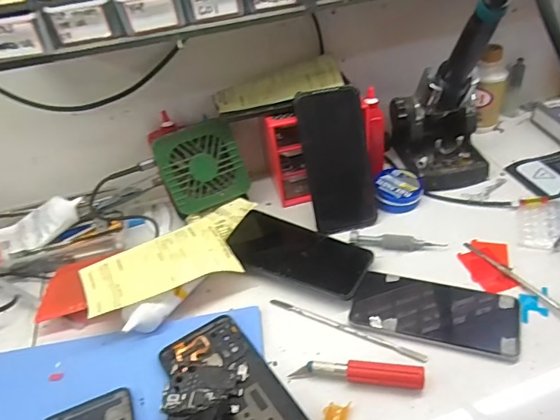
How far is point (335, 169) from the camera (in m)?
0.521
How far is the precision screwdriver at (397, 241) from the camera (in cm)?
51.2
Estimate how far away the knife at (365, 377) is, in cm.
38.9
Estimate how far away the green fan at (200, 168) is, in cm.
55.5
